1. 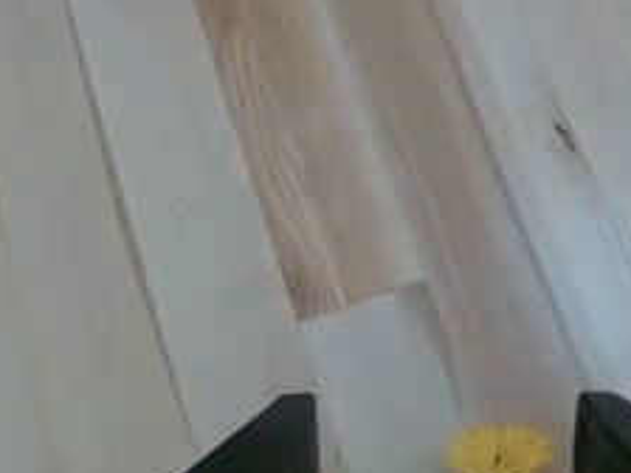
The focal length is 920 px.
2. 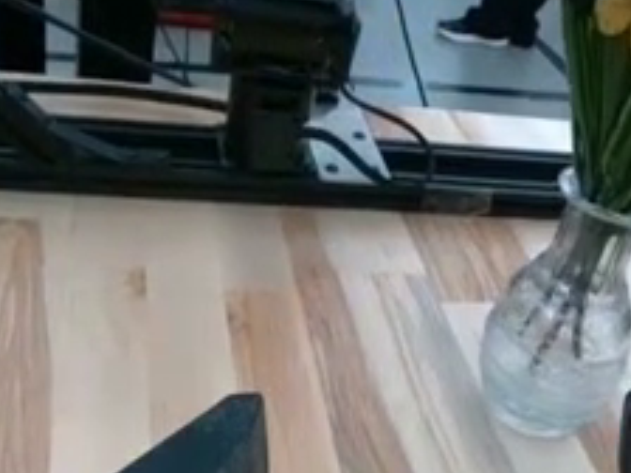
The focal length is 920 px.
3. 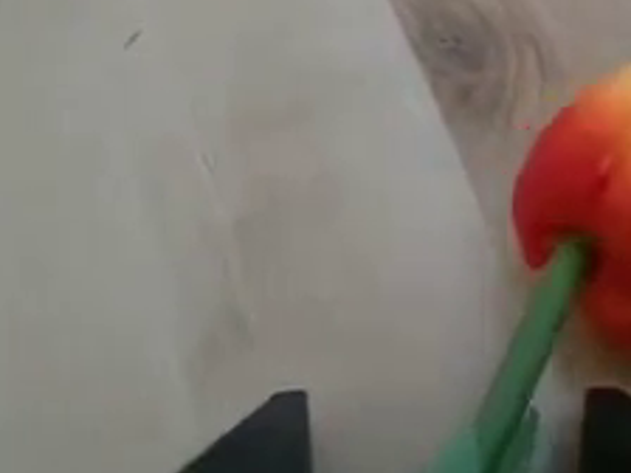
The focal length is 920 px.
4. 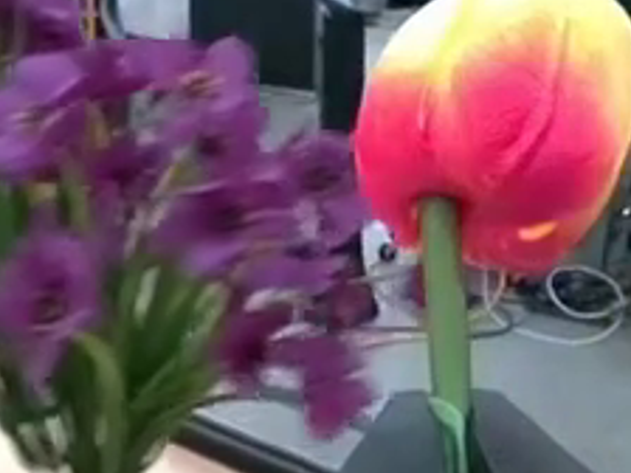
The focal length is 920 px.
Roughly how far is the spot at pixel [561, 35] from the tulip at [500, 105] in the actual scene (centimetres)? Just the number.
1.1
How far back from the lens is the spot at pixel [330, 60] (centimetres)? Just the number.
275.0
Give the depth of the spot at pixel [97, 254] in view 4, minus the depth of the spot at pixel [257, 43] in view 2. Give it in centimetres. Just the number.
-30.4
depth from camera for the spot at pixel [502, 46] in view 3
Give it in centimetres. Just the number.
12.8
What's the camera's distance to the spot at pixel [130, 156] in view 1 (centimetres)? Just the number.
32.4
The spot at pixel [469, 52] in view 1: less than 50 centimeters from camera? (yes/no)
Yes.
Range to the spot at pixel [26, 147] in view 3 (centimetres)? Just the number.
12.5
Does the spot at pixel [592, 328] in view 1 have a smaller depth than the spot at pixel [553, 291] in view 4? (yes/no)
Yes.
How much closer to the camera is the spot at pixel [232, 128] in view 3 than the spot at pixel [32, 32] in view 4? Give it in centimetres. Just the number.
14.6
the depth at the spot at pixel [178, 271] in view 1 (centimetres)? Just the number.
31.0
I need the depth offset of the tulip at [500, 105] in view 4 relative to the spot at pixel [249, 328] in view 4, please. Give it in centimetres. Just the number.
-15.3
